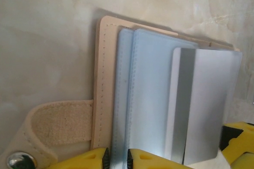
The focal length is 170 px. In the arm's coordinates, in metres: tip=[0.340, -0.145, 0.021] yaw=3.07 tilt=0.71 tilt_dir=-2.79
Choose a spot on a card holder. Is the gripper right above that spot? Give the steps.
Card holder: at (106, 75)
Where the gripper would land: (116, 155)
Error right in the image ≈ -0.005 m
Error up in the image ≈ 0.045 m
Image right, in the arm's axes = (cos(yaw), sin(yaw)) = (cos(3.07), sin(3.07)) = (-0.997, 0.072)
Image up, in the arm's axes = (-sin(yaw), cos(yaw)) = (-0.072, -0.997)
Move = error right × image right + error up × image up = -0.005 × (-0.997, 0.072) + 0.045 × (-0.072, -0.997) = (0.002, -0.045) m
Target = tip + move = (0.340, -0.145) + (0.002, -0.045) = (0.342, -0.190) m
Length of the move = √(0.002² + (-0.045)²) = 0.045 m
Lined up (within 0.02 m)? 0.045 ≥ 0.02, so no
